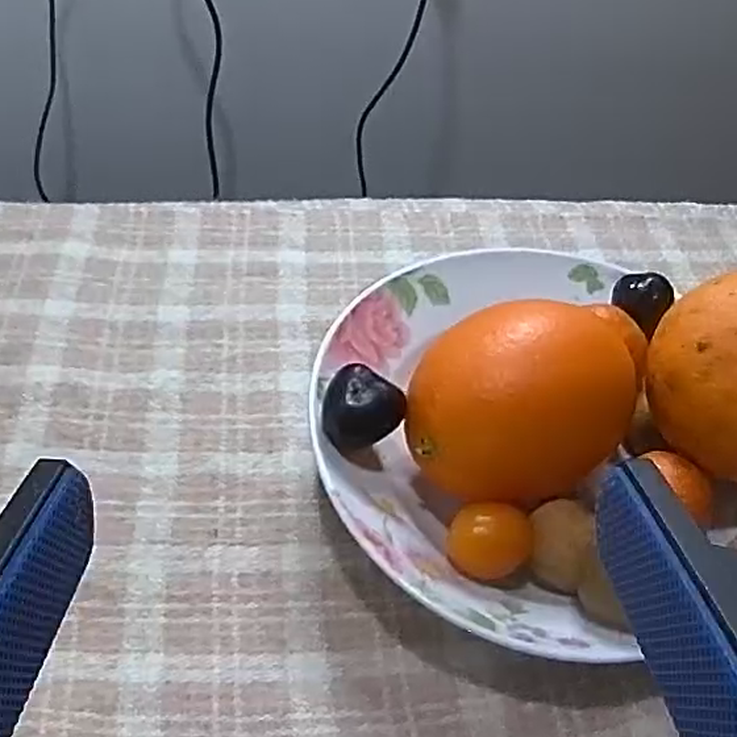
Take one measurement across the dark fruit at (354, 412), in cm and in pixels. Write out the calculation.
True size ≈ 2.4 cm
Opposite edges: (329, 437), (386, 381)
Size in the image = √((386 - 329)² + (437 - 381)²) = 80 px
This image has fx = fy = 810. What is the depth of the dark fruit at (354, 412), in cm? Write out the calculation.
Depth = focal length · true size / size in the image = 810 · 2.4 / 80 = 24.3 cm
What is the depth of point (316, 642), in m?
0.219
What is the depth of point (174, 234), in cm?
36.9
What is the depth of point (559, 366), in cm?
22.9
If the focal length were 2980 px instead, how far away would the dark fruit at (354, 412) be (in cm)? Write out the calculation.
Depth = focal length · true size / size in the image = 2980 · 2.4 / 80 = 89.4 cm
